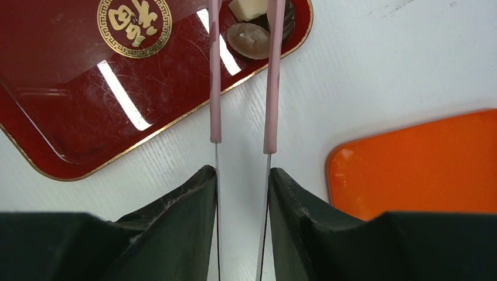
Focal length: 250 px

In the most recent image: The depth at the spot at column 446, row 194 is two hundred forty-four millimetres.
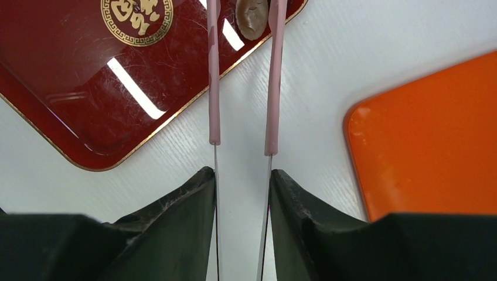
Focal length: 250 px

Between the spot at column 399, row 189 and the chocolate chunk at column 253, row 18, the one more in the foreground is the chocolate chunk at column 253, row 18.
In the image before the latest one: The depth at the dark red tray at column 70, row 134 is two hundred one millimetres.
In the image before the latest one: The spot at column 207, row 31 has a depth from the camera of one hundred ninety-nine millimetres.
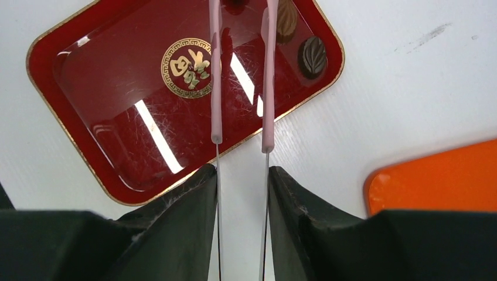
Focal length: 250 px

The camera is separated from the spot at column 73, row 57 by two hundred twenty-eight millimetres.
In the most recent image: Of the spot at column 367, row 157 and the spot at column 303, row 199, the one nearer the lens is the spot at column 303, row 199.
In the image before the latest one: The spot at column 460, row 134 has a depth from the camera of two hundred thirty-three millimetres.
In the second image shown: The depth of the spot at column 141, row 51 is two hundred two millimetres.
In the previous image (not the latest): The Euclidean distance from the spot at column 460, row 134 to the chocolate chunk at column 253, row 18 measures two hundred seventeen millimetres.
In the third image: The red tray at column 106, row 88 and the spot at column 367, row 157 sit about two hundred fifty-one millimetres from each other.
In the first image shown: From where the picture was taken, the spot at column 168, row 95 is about two hundred four millimetres away.
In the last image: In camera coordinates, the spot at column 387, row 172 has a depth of two hundred thirty-five millimetres.
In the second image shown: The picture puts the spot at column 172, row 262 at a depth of sixty-two millimetres.
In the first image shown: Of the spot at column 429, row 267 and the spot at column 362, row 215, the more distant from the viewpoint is the spot at column 362, row 215.
